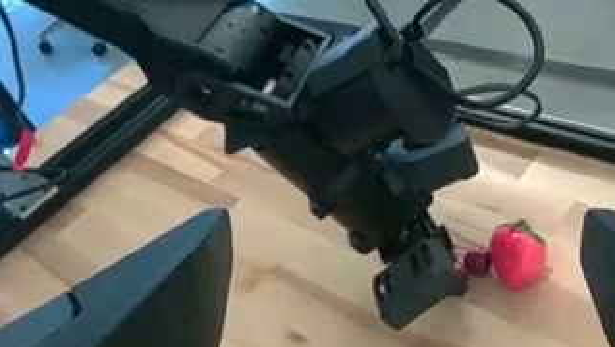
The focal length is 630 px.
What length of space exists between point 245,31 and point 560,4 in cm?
229.3

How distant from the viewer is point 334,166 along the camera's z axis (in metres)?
0.41

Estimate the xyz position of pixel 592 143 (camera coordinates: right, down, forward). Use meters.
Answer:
(0.262, -0.027, 0.555)

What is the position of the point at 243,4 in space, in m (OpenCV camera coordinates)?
(-0.040, -0.108, 0.399)

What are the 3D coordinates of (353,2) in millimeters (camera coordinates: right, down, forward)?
(213, -773, 2793)

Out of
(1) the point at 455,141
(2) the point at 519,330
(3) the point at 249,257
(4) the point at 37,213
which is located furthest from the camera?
(4) the point at 37,213

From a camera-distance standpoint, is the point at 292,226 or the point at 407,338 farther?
the point at 292,226

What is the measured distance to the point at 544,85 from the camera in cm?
203.7

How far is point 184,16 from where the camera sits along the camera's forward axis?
0.38 m

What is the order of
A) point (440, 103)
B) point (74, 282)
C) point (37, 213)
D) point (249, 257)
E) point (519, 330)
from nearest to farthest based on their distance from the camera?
1. point (440, 103)
2. point (519, 330)
3. point (249, 257)
4. point (74, 282)
5. point (37, 213)

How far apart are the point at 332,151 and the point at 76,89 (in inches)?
107.21

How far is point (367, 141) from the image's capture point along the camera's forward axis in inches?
14.72

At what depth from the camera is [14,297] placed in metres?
0.67

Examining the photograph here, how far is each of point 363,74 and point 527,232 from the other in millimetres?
219

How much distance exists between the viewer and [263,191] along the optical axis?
66.8cm

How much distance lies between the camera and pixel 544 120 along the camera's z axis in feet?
1.96

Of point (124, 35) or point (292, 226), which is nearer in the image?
point (124, 35)

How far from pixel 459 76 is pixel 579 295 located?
1.81m

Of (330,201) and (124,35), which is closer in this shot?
(124,35)

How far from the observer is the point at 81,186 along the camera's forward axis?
0.77 m

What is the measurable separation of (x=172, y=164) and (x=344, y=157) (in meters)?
0.39

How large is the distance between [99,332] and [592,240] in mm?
77

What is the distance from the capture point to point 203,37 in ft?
1.23
